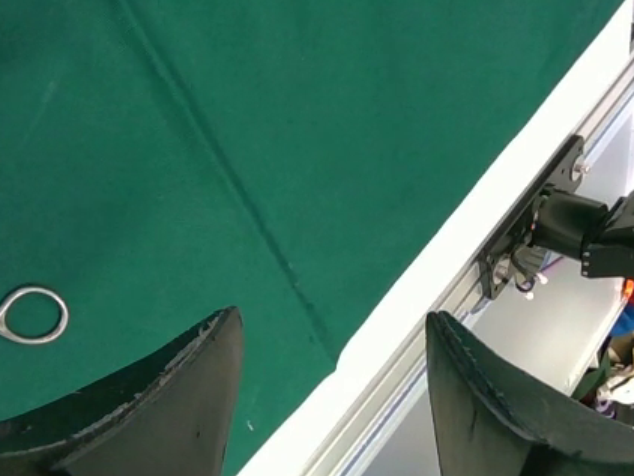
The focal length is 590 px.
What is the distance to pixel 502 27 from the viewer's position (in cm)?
42.8

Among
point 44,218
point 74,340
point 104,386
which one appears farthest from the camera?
point 74,340

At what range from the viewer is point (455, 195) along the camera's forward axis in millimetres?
461

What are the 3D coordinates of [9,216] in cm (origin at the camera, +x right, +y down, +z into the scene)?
(-11.2, -0.8, 22.3)

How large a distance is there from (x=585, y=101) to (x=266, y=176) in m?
0.433

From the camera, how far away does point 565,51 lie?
521 mm

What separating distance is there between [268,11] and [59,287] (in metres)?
0.152

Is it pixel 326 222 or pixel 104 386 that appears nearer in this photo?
pixel 104 386

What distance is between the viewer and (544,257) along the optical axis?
2.012 ft

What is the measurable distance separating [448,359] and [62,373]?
202 millimetres

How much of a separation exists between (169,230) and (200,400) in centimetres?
17.5

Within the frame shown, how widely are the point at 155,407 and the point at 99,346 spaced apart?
0.198 m

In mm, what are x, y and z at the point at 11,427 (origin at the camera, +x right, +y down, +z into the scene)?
(-39, 24, 77)

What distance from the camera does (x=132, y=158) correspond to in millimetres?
250

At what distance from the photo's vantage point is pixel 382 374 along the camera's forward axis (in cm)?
47.3

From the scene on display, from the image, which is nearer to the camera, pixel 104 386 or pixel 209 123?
pixel 104 386

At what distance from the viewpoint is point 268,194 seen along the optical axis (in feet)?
1.025

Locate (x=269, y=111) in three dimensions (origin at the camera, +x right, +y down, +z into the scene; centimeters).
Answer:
(-2.3, -6.2, 29.5)

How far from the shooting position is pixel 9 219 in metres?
0.223

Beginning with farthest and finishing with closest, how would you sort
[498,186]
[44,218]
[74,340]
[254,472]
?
1. [498,186]
2. [254,472]
3. [74,340]
4. [44,218]

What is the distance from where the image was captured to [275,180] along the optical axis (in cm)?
31.4

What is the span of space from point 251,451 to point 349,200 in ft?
0.561

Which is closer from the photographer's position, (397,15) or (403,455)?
(397,15)
